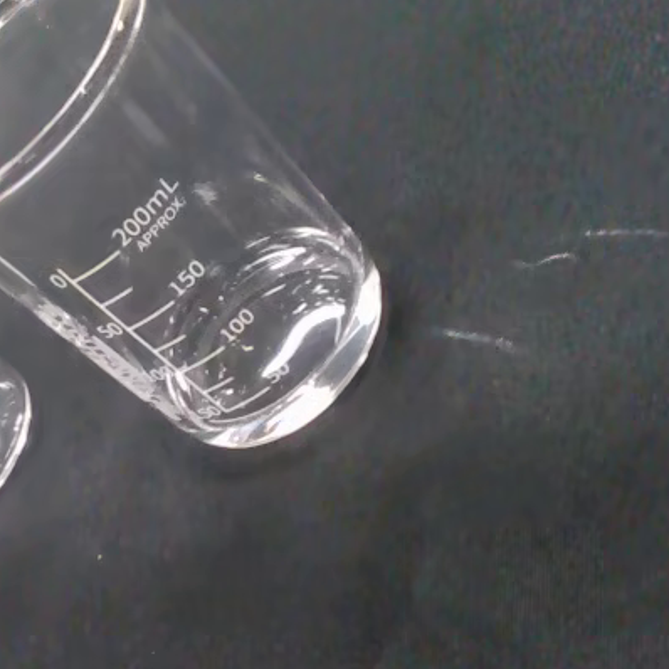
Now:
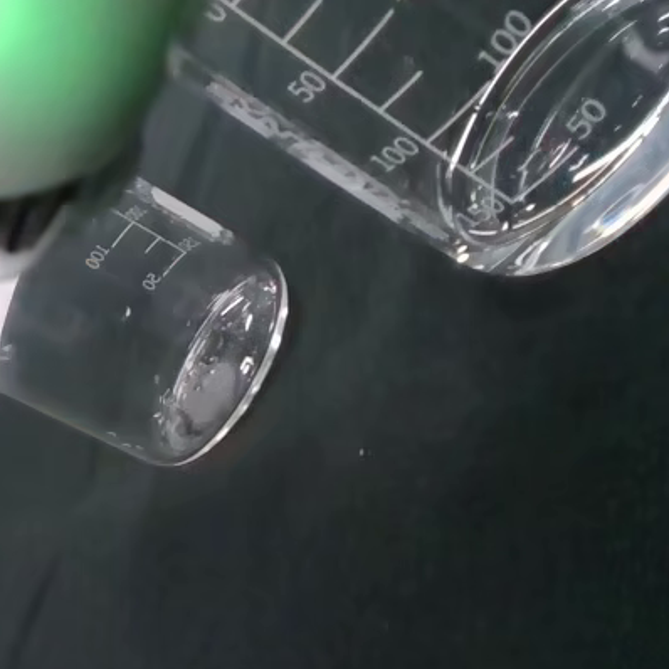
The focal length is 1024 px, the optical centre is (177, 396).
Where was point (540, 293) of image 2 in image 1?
[233, 465]
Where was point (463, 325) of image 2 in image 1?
[178, 470]
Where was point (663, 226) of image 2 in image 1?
[313, 436]
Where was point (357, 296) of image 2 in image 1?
[92, 422]
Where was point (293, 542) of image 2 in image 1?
[39, 619]
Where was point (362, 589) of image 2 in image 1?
[98, 663]
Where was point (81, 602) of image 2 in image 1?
out of view
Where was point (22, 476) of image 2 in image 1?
out of view
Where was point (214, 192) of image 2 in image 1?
out of view
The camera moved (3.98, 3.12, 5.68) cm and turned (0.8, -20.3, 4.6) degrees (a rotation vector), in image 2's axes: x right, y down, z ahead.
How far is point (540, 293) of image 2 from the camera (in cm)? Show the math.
Same point in image 1: (233, 465)
Lens distortion: small
Without the rotation = (233, 465) rotated by (-0.8, 20.3, -4.6) degrees = (627, 466)
Disparity in y = 466 - 293 = 173 px
Pixels from centre = 466 - 396 = 70 px
Depth = (focal length * move down - pixels from centre * move ahead) / disparity = (1024 * 3.12 - 70 * 5.68) / 173 = (3194.88 - 397.6) / 173 = 2797.28 / 173 = 16.2 cm
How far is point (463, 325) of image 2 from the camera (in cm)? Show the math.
Same point in image 1: (178, 470)
Lens distortion: small
Without the rotation = (178, 470) rotated by (-0.8, 20.3, -4.6) degrees = (564, 474)
Disparity in y = 474 - 325 = 149 px
Pixels from centre = 474 - 396 = 78 px
Depth = (focal length * move down - pixels from centre * move ahead) / disparity = (1024 * 3.12 - 78 * 5.68) / 149 = (3194.88 - 443.04) / 149 = 2751.84 / 149 = 18.5 cm
